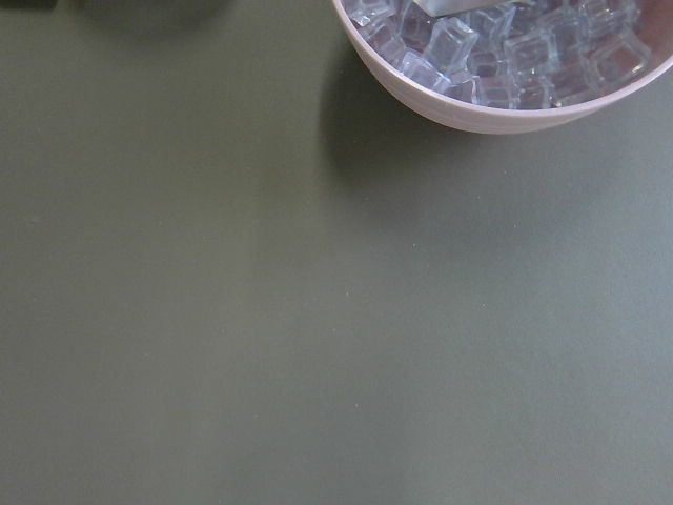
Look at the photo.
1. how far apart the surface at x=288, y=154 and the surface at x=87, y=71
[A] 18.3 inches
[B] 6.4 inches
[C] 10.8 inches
B
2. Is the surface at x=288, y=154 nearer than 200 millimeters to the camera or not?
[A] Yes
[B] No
B
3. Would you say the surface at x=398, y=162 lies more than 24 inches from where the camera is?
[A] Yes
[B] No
B
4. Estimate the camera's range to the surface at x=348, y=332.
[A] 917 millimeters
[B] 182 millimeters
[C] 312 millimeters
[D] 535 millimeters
C
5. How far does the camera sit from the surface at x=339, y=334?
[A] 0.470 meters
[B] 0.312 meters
B
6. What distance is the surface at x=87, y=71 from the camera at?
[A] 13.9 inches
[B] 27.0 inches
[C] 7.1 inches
A
